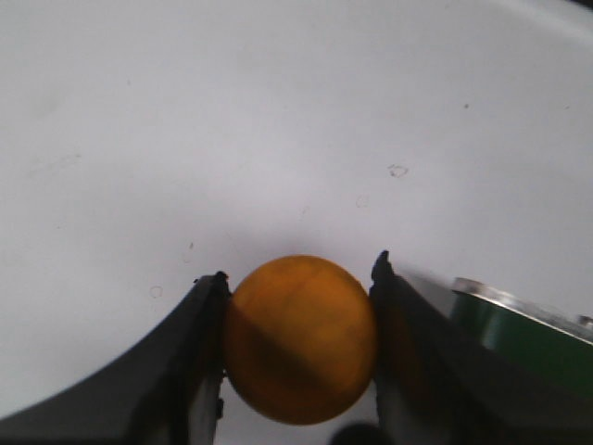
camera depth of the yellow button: 4.3 inches
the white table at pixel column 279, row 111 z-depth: 8.8 inches
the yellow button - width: 1.5 inches
